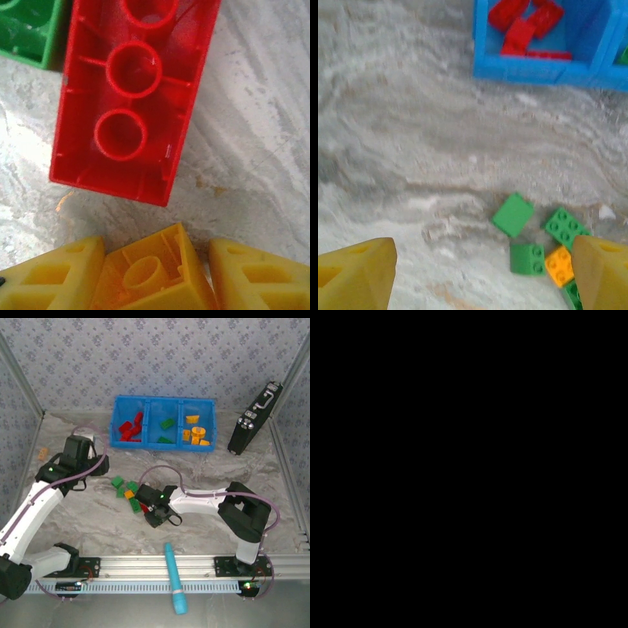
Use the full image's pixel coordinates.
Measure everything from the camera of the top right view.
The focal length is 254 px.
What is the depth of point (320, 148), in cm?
31.3
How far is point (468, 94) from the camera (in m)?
0.35
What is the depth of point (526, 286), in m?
0.28
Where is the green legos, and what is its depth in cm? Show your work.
Pixel: (514, 214)
Endpoints: (501, 230), (525, 200)
Apparent size = sqrt((525 - 501)**2 + (230 - 200)**2) = 38 px
Real size ~ 4.2 cm
Depth = focal length * real size / apparent size = 254 * 4.2 / 38 = 28.1 cm
